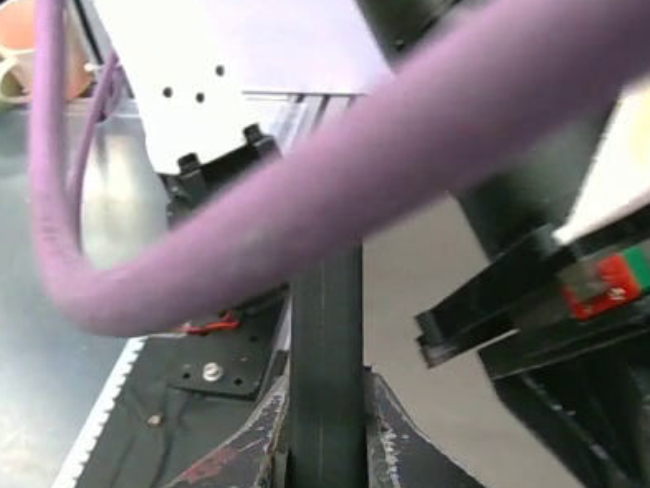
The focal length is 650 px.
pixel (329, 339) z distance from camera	10.6 centimeters
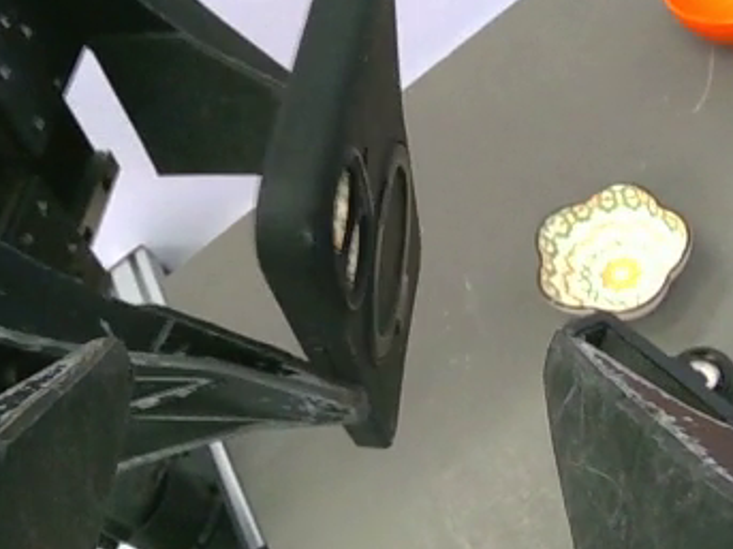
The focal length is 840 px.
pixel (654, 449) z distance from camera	9.8 centimeters
